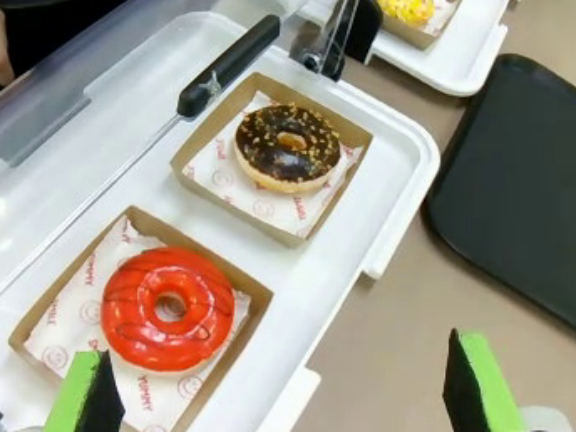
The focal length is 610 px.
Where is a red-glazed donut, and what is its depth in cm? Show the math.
Position in the image: (164, 340)
Opposite edges: (102, 309), (233, 309)
Size in pixels = 233 - 102 = 131 px
Physical size ~ 9.1 cm
Distance = focal length * physical size / size in pixels = 610 * 9.1 / 131 = 42.4 cm
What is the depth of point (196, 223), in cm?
49.6
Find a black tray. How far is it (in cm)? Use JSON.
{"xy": [545, 193], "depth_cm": 58.5}
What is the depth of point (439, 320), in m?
0.48
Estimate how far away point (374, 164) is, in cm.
56.0
